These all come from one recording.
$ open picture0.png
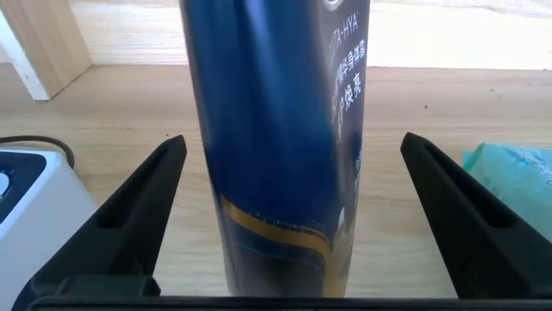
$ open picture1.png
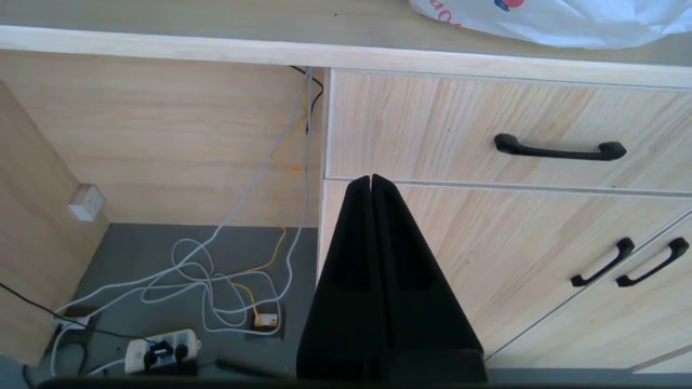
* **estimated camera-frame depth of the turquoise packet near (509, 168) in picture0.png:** 154 mm
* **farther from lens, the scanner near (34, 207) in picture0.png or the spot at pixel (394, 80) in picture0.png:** the spot at pixel (394, 80) in picture0.png
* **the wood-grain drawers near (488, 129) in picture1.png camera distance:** 331 mm
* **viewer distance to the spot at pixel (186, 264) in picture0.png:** 170 mm
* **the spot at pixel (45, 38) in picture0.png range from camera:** 305 mm
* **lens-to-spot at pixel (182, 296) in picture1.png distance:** 1052 mm
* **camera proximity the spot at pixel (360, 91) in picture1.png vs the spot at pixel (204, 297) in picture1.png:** the spot at pixel (360, 91) in picture1.png
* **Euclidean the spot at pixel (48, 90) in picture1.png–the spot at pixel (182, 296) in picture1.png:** 608 mm
